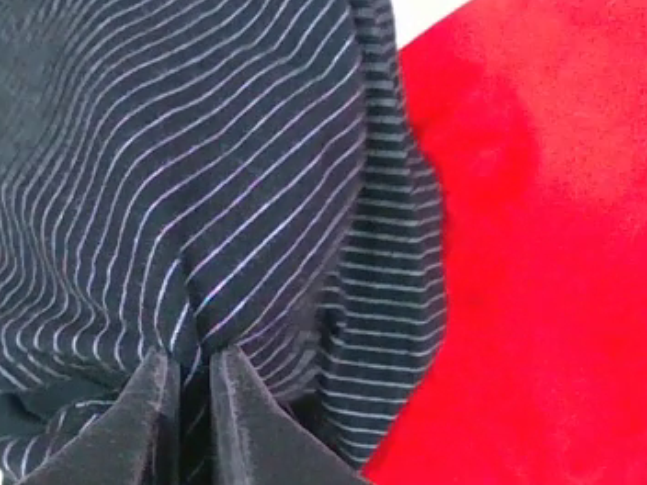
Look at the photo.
- Which lies at a shorter distance from the camera: the spot at pixel (195, 177) or the spot at pixel (488, 313)?
- The spot at pixel (195, 177).
- The spot at pixel (583, 179) or the spot at pixel (223, 30): which one is nearer the camera?
- The spot at pixel (223, 30).
- need distance the spot at pixel (568, 248) to the spot at pixel (195, 177)
- Approximately 15.0 centimeters.
- Checking: how far is the spot at pixel (392, 436) from my camera right now?
- Approximately 28.8 centimeters.
- distance from camera to the spot at pixel (377, 337)?
- Approximately 25.6 centimeters.
